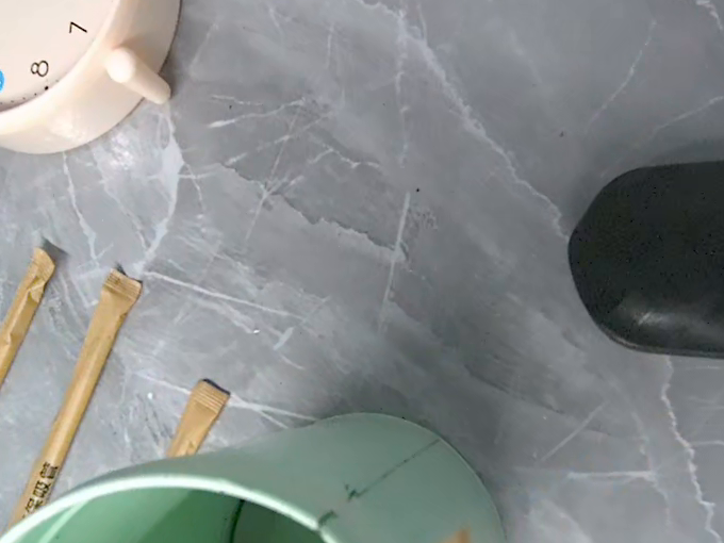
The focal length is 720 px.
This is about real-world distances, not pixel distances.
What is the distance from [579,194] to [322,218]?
9.5cm

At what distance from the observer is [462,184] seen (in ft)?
0.887

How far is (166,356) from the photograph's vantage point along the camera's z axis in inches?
11.28

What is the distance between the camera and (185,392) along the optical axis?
283mm

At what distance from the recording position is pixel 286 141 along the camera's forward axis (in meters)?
0.287

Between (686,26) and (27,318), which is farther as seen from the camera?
(27,318)

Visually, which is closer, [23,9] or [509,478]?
[509,478]

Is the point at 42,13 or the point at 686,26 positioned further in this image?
the point at 42,13

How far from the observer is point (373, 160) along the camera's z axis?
279mm

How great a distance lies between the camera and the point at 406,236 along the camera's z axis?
27.2 cm

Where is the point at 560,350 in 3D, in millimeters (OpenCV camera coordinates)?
(72, 27, 256)

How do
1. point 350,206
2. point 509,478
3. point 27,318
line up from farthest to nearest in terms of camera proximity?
point 27,318
point 350,206
point 509,478

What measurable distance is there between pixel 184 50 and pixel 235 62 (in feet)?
0.076

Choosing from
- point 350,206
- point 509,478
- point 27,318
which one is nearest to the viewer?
point 509,478

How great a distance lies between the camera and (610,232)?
22.8 cm

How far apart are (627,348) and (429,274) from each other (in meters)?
0.074

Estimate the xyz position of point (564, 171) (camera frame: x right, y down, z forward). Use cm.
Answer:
(7.3, -3.2, 26.3)

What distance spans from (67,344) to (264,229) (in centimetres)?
9.6

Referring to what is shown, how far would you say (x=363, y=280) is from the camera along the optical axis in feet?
0.898

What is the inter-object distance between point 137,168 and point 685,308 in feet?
0.697

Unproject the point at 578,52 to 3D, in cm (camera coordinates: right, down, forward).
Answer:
(7.9, -7.2, 26.8)

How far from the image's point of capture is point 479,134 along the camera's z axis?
27.1 centimetres

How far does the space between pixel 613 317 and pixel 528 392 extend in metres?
0.045
